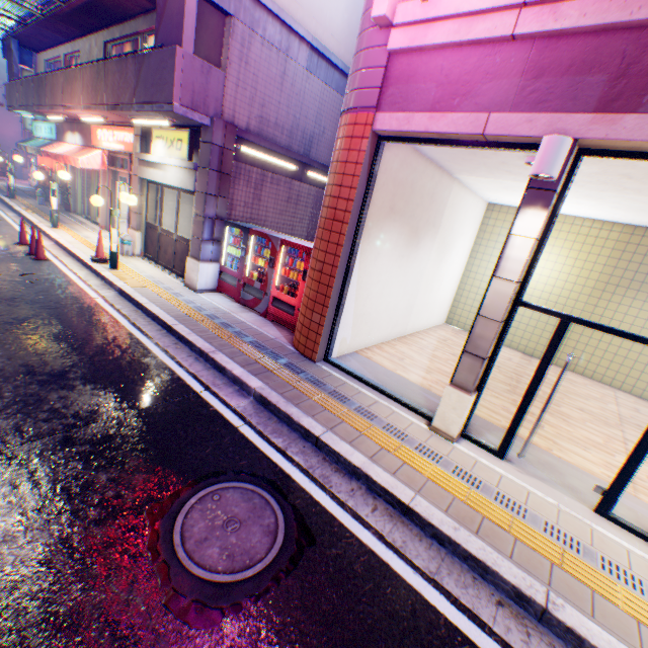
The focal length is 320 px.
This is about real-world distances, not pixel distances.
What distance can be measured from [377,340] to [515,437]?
12.4ft

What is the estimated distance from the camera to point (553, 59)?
3752mm

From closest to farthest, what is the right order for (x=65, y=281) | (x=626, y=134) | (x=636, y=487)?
(x=626, y=134) < (x=636, y=487) < (x=65, y=281)

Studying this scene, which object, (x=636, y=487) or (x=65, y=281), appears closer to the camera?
(x=636, y=487)

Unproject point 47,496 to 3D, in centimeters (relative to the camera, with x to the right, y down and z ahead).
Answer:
(-261, 162, 305)

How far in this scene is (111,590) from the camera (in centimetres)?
249

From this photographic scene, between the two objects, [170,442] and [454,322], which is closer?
[170,442]

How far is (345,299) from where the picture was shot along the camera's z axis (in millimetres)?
6555

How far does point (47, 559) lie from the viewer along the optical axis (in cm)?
258

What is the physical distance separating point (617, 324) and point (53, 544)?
41.3 ft

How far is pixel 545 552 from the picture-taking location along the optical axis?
3.46 meters

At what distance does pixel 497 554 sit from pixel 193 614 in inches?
114

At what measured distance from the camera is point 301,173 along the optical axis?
10516mm

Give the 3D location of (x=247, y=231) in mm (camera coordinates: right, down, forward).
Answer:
(-1970, -2388, 8352)

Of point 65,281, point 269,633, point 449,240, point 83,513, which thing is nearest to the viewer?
point 269,633

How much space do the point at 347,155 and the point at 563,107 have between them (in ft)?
9.79

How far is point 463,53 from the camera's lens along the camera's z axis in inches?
170

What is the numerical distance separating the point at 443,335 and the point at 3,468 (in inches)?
410

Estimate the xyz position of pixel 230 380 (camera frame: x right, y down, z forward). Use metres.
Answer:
(-1.61, 0.97, 5.58)

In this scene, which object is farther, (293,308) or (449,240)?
(449,240)

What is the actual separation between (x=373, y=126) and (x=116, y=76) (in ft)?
26.4

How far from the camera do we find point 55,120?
15.5 m

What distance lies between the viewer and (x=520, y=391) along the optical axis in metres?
7.63
